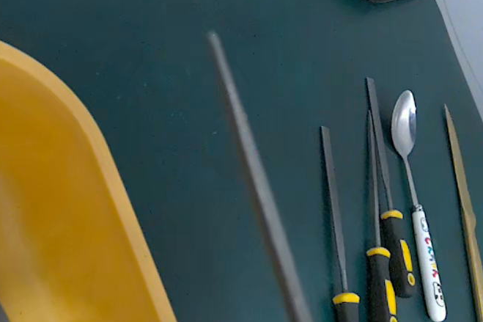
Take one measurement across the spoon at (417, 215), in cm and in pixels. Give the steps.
Actual size ≈ 17.2 cm
Edge pixels: (400, 96), (433, 320)
Apparent size = √((433 − 400)² + (320 − 96)²) = 226 px
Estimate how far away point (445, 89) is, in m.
0.532
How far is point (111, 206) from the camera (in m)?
0.164
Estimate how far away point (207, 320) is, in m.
0.250
